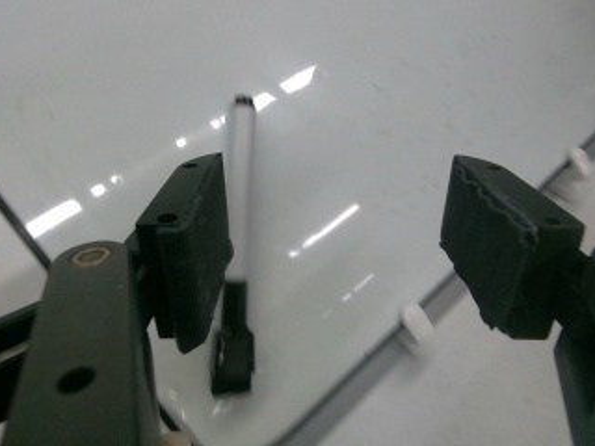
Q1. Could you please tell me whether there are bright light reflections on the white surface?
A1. Yes, there are several.

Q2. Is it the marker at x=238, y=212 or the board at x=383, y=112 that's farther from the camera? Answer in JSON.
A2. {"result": "board"}

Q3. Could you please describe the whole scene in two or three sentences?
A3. Two dark gripper jaws reach into view over a glossy white surface with a rounded corner and a grey edge. A white marker-like object with a black end lies on the surface, partly hidden behind the left jaw. Bright streaks of light reflect off the surface, and the image is slightly blurry.

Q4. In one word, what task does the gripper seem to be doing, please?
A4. Grasping

